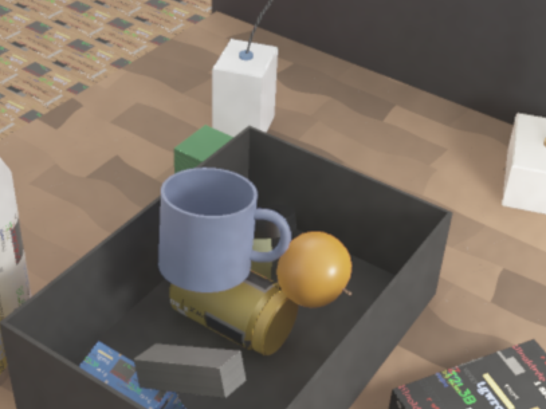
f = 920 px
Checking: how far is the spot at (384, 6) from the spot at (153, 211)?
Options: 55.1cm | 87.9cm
55.1cm
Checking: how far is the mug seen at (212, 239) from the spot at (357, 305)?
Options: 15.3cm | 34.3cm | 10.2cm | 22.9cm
22.9cm
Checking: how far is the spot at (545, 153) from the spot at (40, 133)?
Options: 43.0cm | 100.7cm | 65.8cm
65.8cm
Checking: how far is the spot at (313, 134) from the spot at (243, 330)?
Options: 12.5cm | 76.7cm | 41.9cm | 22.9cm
41.9cm
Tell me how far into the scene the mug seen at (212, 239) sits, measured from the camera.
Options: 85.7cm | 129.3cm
85.7cm
